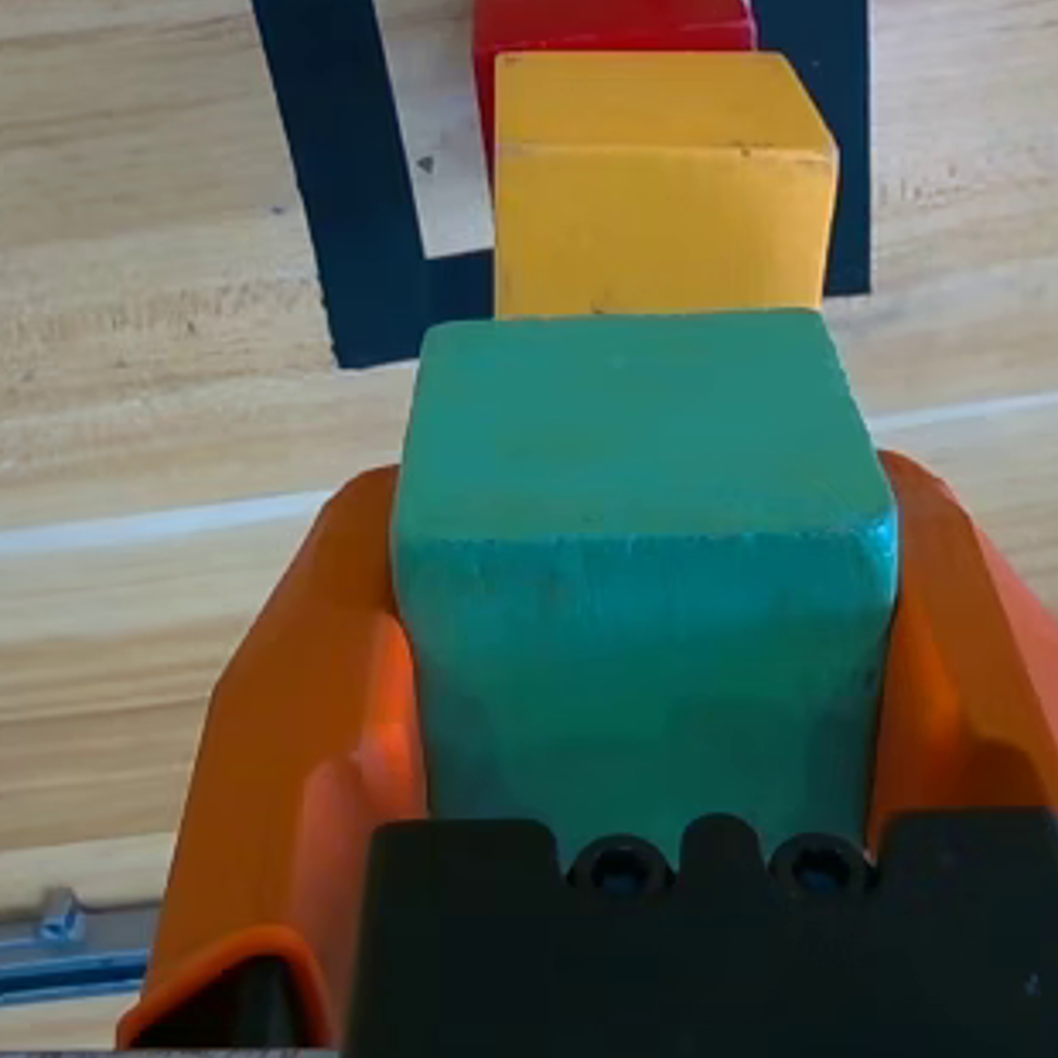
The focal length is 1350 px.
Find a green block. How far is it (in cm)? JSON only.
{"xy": [643, 527], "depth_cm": 10.9}
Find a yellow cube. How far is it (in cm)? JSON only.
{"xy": [667, 182], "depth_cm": 15.7}
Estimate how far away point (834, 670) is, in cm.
11.3
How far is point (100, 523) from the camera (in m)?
0.276
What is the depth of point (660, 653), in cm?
11.2
